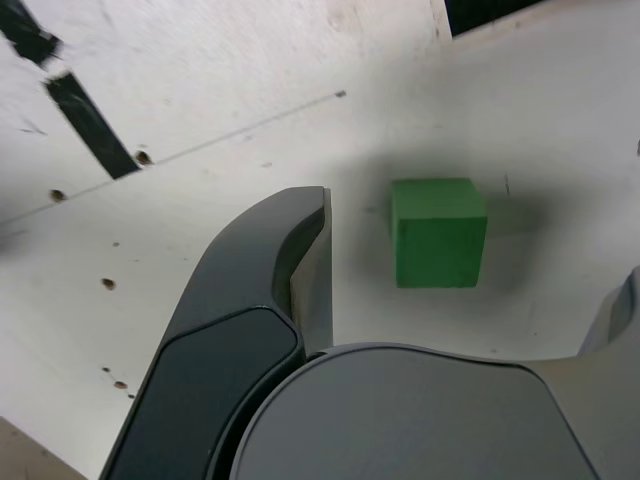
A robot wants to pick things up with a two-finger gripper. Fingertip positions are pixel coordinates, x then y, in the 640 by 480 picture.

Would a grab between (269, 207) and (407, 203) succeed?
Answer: No

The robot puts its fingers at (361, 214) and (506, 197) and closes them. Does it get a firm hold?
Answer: Yes

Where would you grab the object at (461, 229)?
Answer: [[370, 222], [491, 220]]

